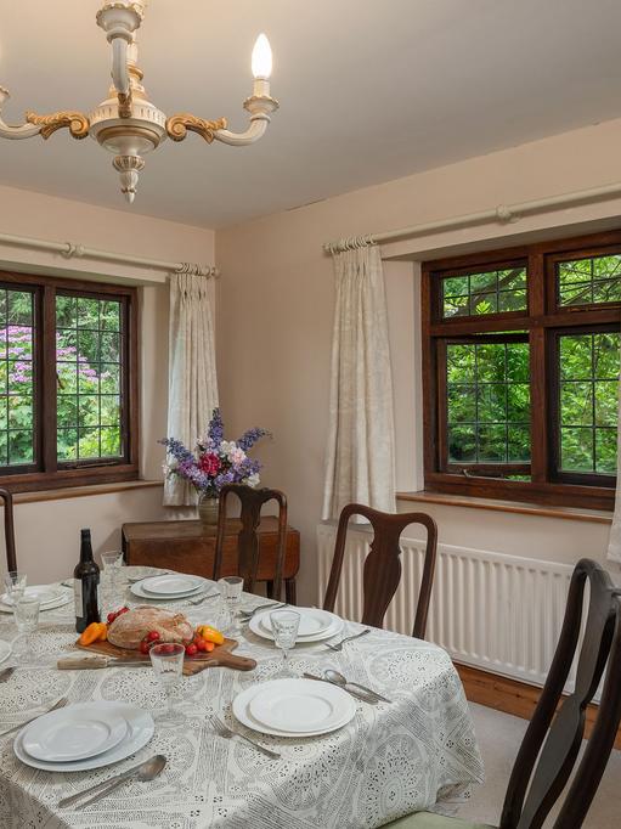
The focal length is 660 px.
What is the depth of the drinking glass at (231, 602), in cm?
184.8
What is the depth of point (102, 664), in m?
1.61
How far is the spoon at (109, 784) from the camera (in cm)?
114.7
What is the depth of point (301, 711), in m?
1.35
